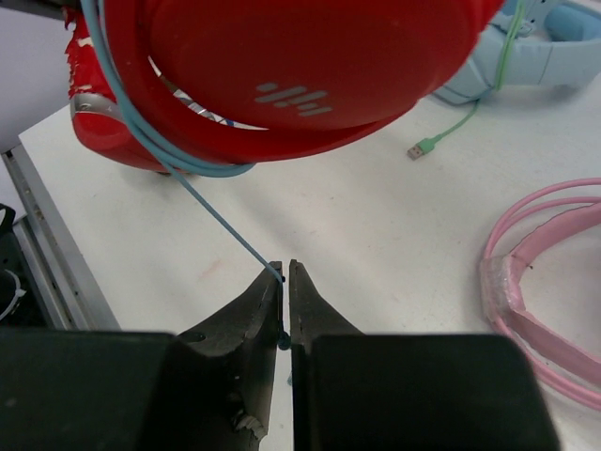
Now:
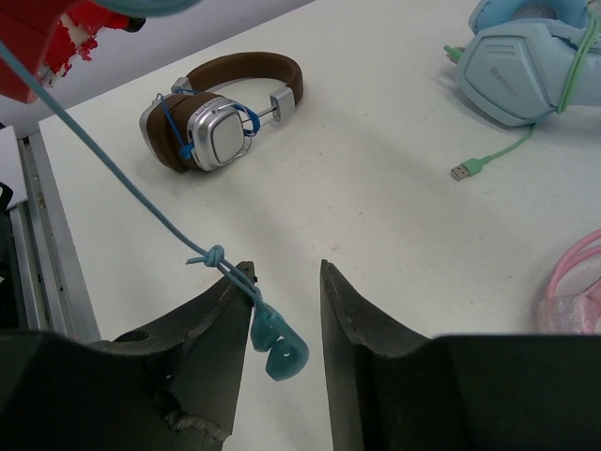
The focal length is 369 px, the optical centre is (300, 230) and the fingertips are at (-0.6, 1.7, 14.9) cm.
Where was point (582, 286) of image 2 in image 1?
[510, 246]
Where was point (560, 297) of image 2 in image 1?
[493, 258]
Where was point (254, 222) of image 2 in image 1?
[240, 215]
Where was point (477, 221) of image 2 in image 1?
[431, 195]
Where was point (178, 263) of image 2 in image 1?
[180, 259]
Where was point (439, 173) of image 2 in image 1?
[397, 154]
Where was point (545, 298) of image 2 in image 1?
[483, 259]
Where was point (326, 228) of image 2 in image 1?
[303, 215]
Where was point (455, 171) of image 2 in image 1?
[411, 151]
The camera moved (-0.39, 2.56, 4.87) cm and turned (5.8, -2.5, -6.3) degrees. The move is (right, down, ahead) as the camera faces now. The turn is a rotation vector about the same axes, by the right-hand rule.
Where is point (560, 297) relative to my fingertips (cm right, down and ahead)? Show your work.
Match in image 1: (493, 258)
Lens distortion: small
Without the rotation = (493, 258) rotated by (-5.8, 2.5, 6.3) degrees = (511, 320)
Shift in x = 511 - 560 = -49 px
Pixels from centre = 511 - 300 = 211 px
Depth = (focal length * move right - pixels from centre * move ahead) / shift = (369 * (-0.39) - 211 * 4.87) / (-49) = (-143.91 - 1027.57) / (-49) = -1171.48 / (-49) = 23.9 cm
Right of the camera ~ 17.0 cm
Down from the camera ~ 4.4 cm
From the fingertips = (right, down, depth) - fingertips = (17.0, 4.4, 23.9) - (-0.6, 1.7, 14.9) = (17.6, 2.7, 9.0) cm
Between the fingers? no
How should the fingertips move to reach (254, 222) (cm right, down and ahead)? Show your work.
Match in image 1: (240, 215)
Lens distortion: small
Without the rotation = (240, 215) rotated by (-5.8, 2.5, 6.3) degrees = (256, 247)
Shift in y = 247 - 222 = 25 px
Pixels from centre = 247 - 230 = 17 px
Depth = (focal length * move down - pixels from centre * move ahead) / shift = (369 * 2.56 - 17 * 4.87) / 25 = (944.64 - 82.79) / 25 = 861.85 / 25 = 34.5 cm
Right of the camera = (x - centre x) * depth / focal length = (254 - 300) * 34.5 / 369 = -4.3 cm
Down from the camera = (y - centre y) * depth / focal length = (222 - 230) * 34.5 / 369 = -0.7 cm
From the fingertips = (right, down, depth) - fingertips = (-4.3, -0.7, 34.5) - (-0.6, 1.7, 14.9) = (-3.7, -2.4, 19.6) cm
Between the fingers? no
